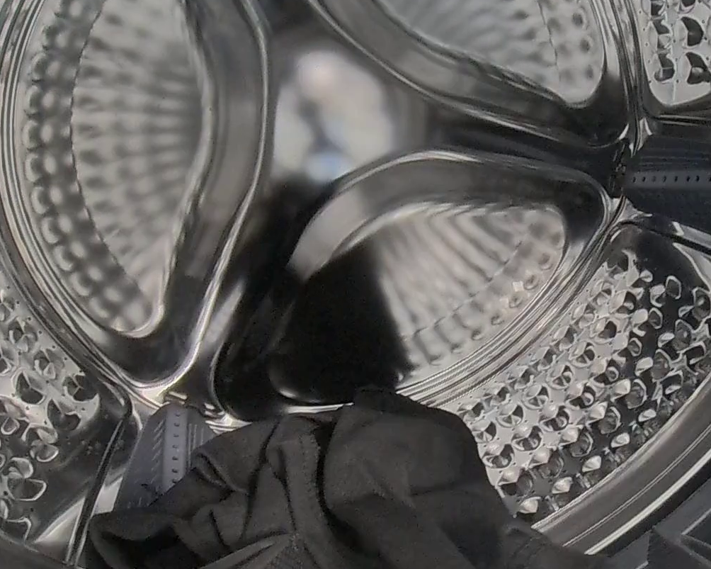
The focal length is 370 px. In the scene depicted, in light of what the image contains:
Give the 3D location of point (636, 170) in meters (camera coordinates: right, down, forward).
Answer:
(0.210, -0.101, 0.231)

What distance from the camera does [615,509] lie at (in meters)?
0.094

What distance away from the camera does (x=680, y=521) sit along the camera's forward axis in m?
0.073

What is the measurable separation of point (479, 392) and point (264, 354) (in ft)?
0.594

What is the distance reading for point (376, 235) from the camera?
0.857 feet

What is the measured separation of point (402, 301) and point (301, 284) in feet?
0.269

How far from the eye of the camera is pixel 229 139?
21.8 centimetres

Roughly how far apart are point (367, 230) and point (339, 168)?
48mm

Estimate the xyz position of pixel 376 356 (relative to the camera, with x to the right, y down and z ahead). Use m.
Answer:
(0.017, 0.061, 0.311)

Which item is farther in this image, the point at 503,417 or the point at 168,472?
the point at 503,417

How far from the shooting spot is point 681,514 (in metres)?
0.074

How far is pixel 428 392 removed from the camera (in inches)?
12.44

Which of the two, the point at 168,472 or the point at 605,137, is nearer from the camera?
the point at 168,472

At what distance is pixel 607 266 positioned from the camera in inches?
10.96

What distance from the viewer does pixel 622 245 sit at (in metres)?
0.272

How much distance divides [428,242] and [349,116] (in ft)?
0.357

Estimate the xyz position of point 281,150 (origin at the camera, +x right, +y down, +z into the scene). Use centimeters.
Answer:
(-4.4, -7.7, 21.8)

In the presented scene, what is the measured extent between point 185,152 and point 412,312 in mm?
199

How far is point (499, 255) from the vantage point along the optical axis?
0.300m

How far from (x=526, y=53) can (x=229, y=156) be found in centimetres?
21.8
